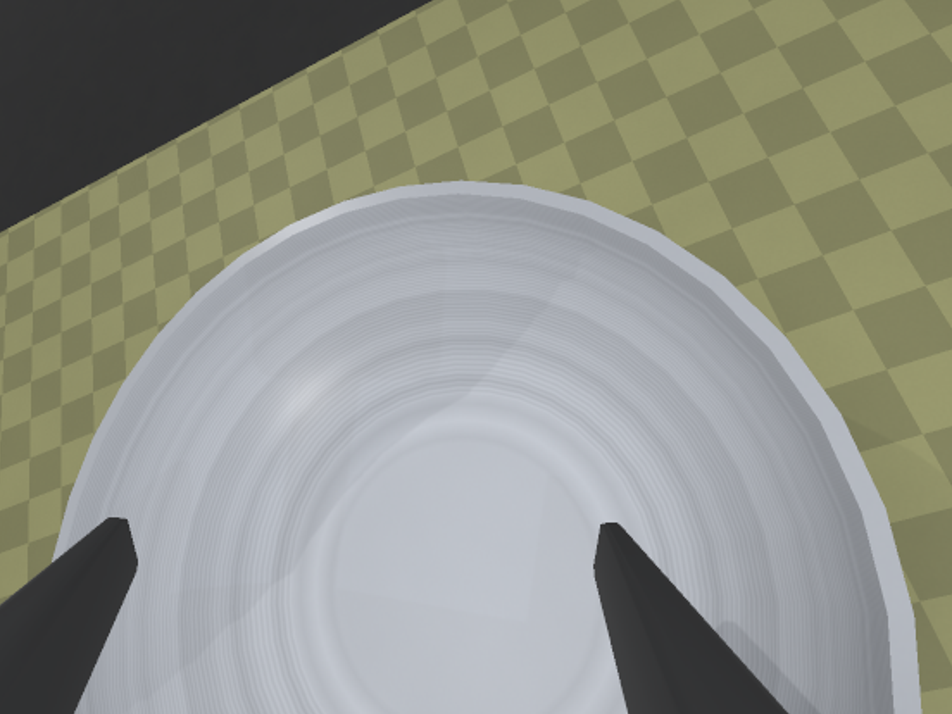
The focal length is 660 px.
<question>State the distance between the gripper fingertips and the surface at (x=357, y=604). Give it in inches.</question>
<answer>Roughly 2.0 inches</answer>
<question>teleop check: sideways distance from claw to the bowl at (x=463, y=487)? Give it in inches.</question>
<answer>Right by 0.8 inches</answer>
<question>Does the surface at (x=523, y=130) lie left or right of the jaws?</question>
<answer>Right</answer>
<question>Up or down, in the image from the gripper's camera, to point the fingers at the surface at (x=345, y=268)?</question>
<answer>Up</answer>
